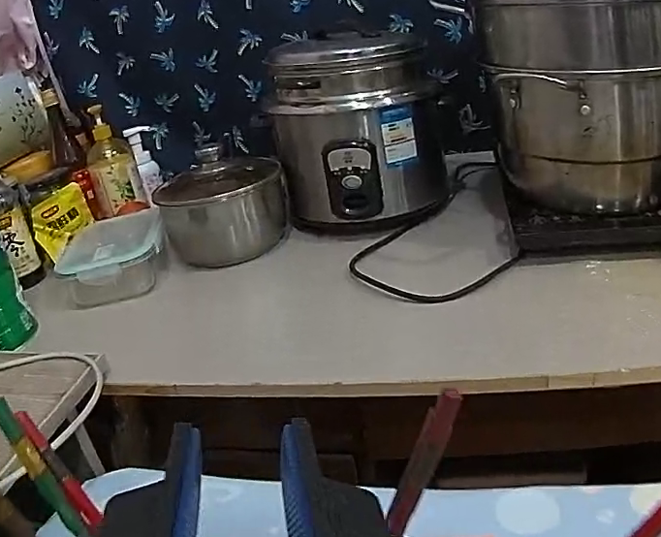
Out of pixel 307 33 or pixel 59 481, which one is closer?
pixel 59 481

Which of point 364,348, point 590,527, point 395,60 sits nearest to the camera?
point 590,527

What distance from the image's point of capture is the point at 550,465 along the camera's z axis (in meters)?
0.670

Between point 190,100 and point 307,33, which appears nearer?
point 307,33

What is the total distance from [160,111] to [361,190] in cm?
54.6

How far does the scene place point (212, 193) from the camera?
776 millimetres

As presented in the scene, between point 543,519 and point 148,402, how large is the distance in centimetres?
41.9

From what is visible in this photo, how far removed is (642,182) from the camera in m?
0.633

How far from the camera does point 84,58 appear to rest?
1078mm

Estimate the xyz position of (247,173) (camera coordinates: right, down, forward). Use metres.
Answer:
(-0.111, -0.131, 0.811)

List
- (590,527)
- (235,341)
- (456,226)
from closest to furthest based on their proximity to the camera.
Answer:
(590,527), (235,341), (456,226)

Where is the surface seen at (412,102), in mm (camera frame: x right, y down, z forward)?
(111, -216, 763)

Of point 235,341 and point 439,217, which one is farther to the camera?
point 439,217

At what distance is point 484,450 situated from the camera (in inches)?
25.48

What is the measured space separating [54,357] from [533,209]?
58.6cm

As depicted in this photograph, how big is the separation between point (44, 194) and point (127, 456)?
0.463 m

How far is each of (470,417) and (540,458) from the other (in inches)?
4.98

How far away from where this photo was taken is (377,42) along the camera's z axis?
0.752 metres

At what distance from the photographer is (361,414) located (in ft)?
1.814

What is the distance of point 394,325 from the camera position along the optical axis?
0.613 metres

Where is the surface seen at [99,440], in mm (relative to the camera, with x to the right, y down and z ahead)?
(-285, 216, 690)

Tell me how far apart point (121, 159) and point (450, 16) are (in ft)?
1.983

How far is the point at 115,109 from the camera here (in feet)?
3.708
